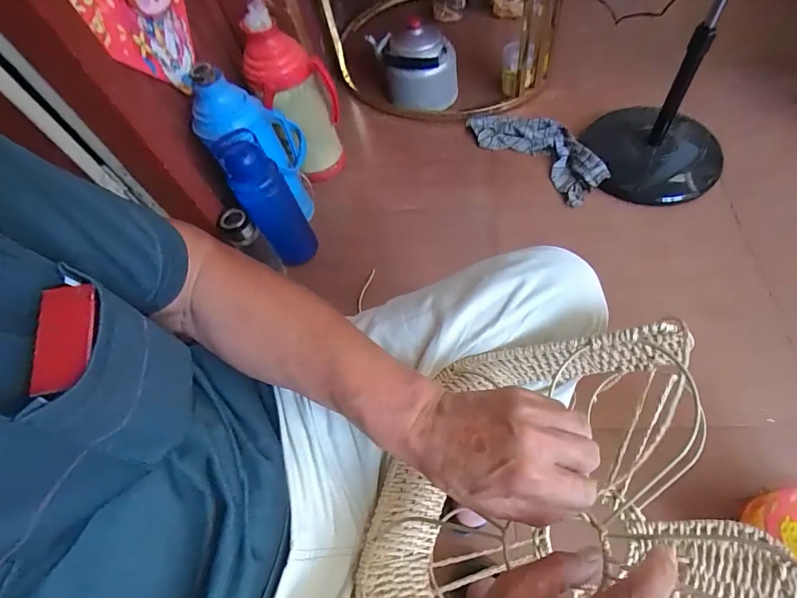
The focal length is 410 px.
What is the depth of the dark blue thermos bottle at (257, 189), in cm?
93.1
